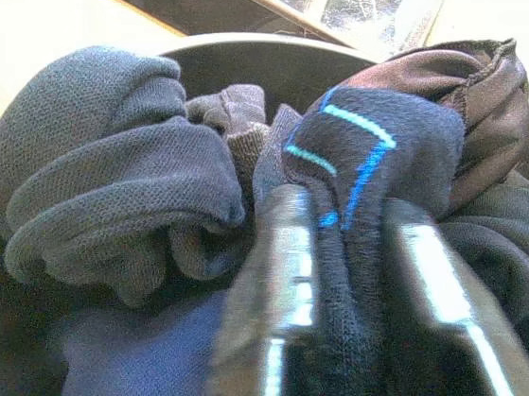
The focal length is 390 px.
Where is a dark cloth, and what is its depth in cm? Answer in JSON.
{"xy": [476, 78], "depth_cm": 16.5}
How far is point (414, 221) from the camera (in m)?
0.074
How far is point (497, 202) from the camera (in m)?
0.163
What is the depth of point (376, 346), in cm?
6.9
